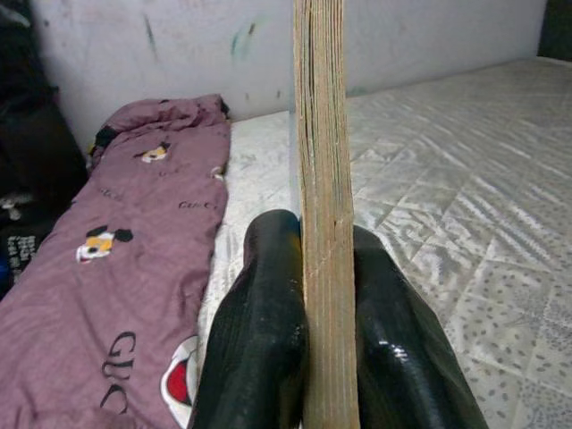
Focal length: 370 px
pixel [72, 264] z distance from camera: 75.7 cm.
estimated depth of pixel [199, 220]: 79.5 cm.
distance the book at [324, 152] to pixel [476, 206]: 72.0 cm.
